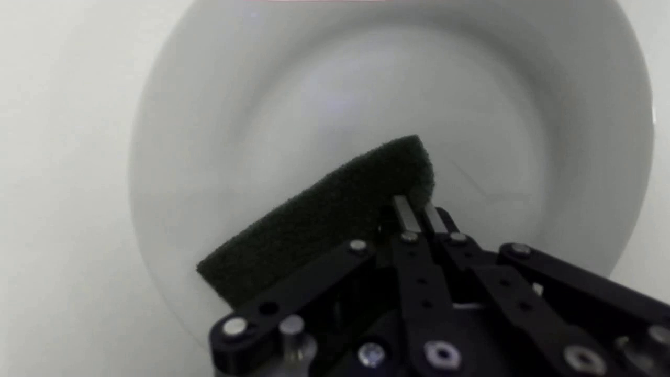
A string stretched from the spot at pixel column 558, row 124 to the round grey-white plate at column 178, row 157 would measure 17.7 cm.
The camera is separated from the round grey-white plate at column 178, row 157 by 15.2 cm.
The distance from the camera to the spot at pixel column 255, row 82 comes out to 15.3 cm.
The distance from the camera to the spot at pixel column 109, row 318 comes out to 19.1 cm.
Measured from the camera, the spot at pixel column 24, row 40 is 14.8 cm away.
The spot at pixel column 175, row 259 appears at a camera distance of 16.5 cm.
